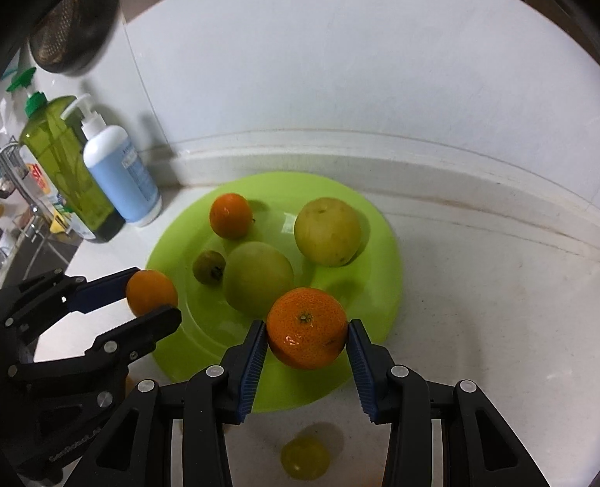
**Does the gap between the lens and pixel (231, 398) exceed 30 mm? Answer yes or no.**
yes

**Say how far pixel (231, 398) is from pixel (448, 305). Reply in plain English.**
It comes to 170 mm.

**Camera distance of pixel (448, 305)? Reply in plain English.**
Estimated at 159 mm.

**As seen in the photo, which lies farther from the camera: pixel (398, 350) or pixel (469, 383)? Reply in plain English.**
Pixel (398, 350) is the more distant one.

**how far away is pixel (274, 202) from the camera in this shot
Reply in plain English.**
The camera is 234 mm from pixel (274, 202).

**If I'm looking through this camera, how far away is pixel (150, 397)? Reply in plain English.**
56 mm, roughly.

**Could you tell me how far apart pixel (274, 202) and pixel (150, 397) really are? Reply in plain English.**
Best guess: 201 mm.

